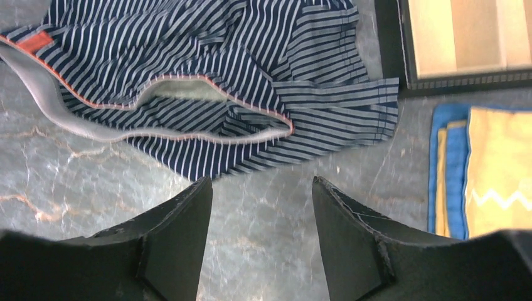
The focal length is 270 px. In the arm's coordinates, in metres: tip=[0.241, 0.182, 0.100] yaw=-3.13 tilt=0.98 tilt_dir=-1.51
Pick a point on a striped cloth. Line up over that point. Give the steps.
Striped cloth: at (226, 81)
Spot straight below the gripper: (269, 179)
Error right in the picture ~ -0.035 m
Error up in the picture ~ 0.082 m
Picture right, in the arm's axes = (cos(yaw), sin(yaw)) = (cos(-3.13), sin(-3.13)) = (-1.000, -0.012)
Picture up, in the arm's axes = (-sin(yaw), cos(yaw)) = (0.012, -1.000)
Move = error right * picture right + error up * picture up = -0.035 * (-1.000, -0.012) + 0.082 * (0.012, -1.000) = (0.036, -0.082) m
New position = tip + move = (0.241, 0.182) + (0.036, -0.082) = (0.277, 0.100) m
Length of the move = sqrt(0.036**2 + (-0.082)**2) = 0.090 m
Already lined up (within 0.02 m)? 0.090 >= 0.02, so no
